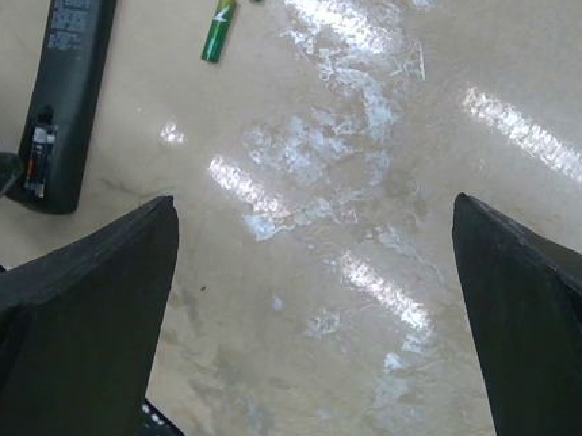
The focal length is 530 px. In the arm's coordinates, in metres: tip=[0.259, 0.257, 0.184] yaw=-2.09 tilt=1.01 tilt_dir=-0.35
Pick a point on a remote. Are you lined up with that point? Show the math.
Remote: pixel (71, 67)
Where the gripper would land if lowered vertically: (392, 206)
Error right in the picture: about -0.212 m
Error up in the picture: about 0.092 m
Picture right, in the arm's axes = (cos(yaw), sin(yaw)) = (cos(-2.09), sin(-2.09)) = (-0.496, -0.868)
Picture up, in the arm's axes = (-sin(yaw), cos(yaw)) = (0.868, -0.496)
Move = error right * picture right + error up * picture up = -0.212 * (-0.496, -0.868) + 0.092 * (0.868, -0.496) = (0.185, 0.138) m
Goal = tip + move = (0.259, 0.257) + (0.185, 0.138) = (0.444, 0.395) m
Distance to move = sqrt(0.185^2 + 0.138^2) = 0.231 m
Lined up (within 0.02 m)? 0.231 >= 0.02, so no
